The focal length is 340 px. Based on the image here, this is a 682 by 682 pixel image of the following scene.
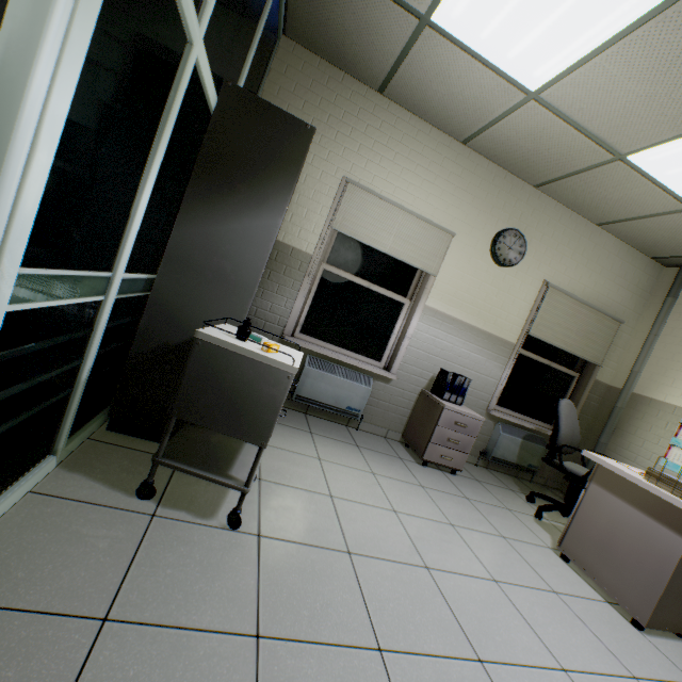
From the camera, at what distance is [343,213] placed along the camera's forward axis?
3418mm

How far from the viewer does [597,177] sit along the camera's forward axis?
329 centimetres

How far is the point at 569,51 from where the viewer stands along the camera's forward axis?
7.26ft

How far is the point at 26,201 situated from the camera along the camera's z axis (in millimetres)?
834

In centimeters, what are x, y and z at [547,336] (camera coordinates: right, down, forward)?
(255, -6, 421)

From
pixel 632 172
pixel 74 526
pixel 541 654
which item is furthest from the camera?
pixel 632 172

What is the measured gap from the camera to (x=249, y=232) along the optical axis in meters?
2.02

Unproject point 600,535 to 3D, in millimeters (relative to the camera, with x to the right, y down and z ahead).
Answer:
(1920, 1439, 2523)

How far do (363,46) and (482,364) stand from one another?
11.2 ft

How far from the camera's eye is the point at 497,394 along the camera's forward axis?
4238 millimetres

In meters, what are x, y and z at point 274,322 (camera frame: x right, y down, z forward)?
(-0.69, -0.19, 3.51)

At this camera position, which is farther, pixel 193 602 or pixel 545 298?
pixel 545 298

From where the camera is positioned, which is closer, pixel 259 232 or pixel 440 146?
pixel 259 232

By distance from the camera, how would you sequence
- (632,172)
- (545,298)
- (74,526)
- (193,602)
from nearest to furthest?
(193,602) → (74,526) → (632,172) → (545,298)

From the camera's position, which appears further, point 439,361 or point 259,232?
point 439,361

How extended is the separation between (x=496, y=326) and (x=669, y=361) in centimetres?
211

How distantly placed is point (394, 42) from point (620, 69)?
1.58m

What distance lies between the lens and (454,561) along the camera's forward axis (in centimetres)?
213

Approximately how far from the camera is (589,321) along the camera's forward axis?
4316 millimetres

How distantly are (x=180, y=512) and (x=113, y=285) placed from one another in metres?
1.11

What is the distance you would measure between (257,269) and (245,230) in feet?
0.75

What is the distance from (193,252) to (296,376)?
6.39ft

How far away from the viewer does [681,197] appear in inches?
123
